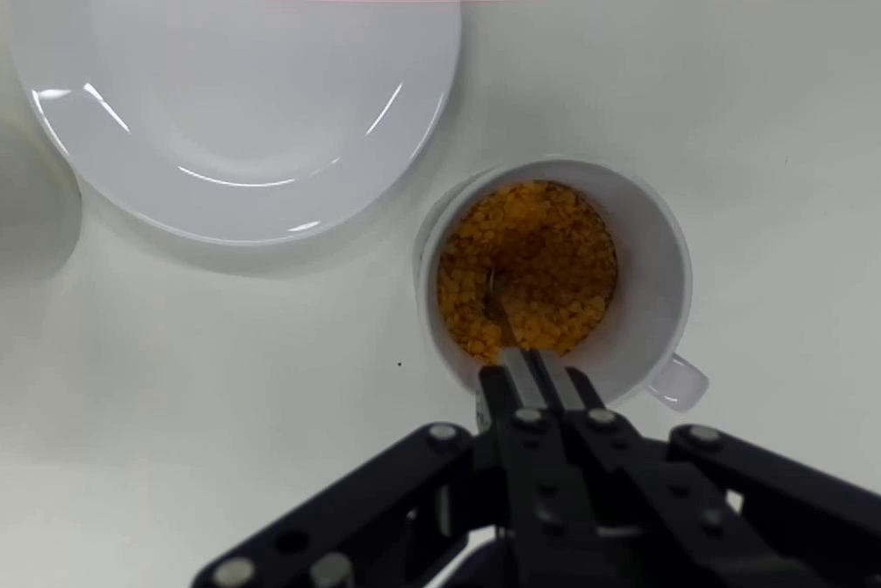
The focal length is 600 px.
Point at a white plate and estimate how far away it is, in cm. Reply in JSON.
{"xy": [238, 112], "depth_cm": 27.1}
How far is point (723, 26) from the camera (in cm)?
27.1
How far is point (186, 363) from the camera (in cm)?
29.6
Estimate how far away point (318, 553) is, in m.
0.088
